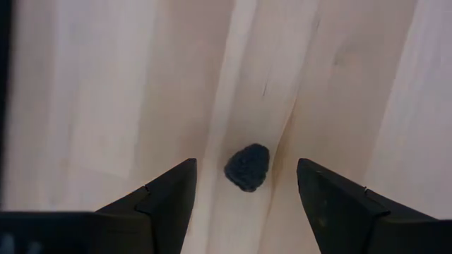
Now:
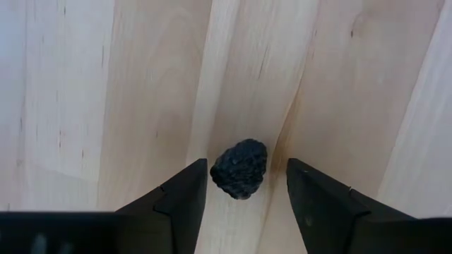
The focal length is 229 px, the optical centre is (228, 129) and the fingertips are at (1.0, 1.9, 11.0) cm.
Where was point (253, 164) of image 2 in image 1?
[258, 164]
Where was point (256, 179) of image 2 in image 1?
[261, 175]
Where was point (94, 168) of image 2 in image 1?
[126, 167]
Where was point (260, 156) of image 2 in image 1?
[264, 158]
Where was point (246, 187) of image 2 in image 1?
[252, 181]
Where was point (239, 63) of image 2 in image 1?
[247, 84]
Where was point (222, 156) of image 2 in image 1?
[233, 157]
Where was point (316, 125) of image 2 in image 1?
[310, 134]
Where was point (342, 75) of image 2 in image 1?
[328, 95]
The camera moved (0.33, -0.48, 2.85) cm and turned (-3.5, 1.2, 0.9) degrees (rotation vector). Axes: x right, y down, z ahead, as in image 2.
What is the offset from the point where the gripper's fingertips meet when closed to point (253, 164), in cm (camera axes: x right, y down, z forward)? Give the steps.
In image 1: (258, 164)
Lens distortion: small
Without the rotation = (258, 164) rotated by (3.5, -1.2, -0.9) degrees = (253, 149)
Disparity in y = 149 - 164 = -15 px
Pixels from centre = 149 - 129 = 20 px
Depth = (focal length · move down - pixels from centre · move ahead) / disparity = (229 · (-0.48) - 20 · 2.85) / (-15) = (-109.92 - 57) / (-15) = -166.92 / (-15) = 11.1 cm
Right of the camera = (x - centre x) · depth / focal length = (253 - 228) · 11.1 / 229 = 1.2 cm
Down from the camera = (y - centre y) · depth / focal length = (164 - 129) · 11.1 / 229 = 1.7 cm
Offset = (right, down, depth) - fingertips = (1.2, 1.7, 11.1) - (1.0, 1.9, 11.0) = (0.2, -0.2, 0.1) cm
Between the fingers? yes
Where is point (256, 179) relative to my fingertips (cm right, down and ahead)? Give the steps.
In image 1: (261, 175)
Lens distortion: small
Without the rotation = (261, 175) rotated by (3.5, -1.2, -0.9) degrees = (256, 160)
Disparity in y = 160 - 179 = -19 px
Pixels from centre = 160 - 129 = 31 px
Depth = (focal length · move down - pixels from centre · move ahead) / disparity = (229 · (-0.48) - 31 · 2.85) / (-19) = (-109.92 - 88.35) / (-19) = -198.27 / (-19) = 10.4 cm
Right of the camera = (x - centre x) · depth / focal length = (256 - 228) · 10.4 / 229 = 1.3 cm
Down from the camera = (y - centre y) · depth / focal length = (179 - 129) · 10.4 / 229 = 2.3 cm
Offset = (right, down, depth) - fingertips = (1.3, 2.3, 10.4) - (1.0, 1.9, 11.0) = (0.3, 0.4, -0.6) cm
Between the fingers? yes
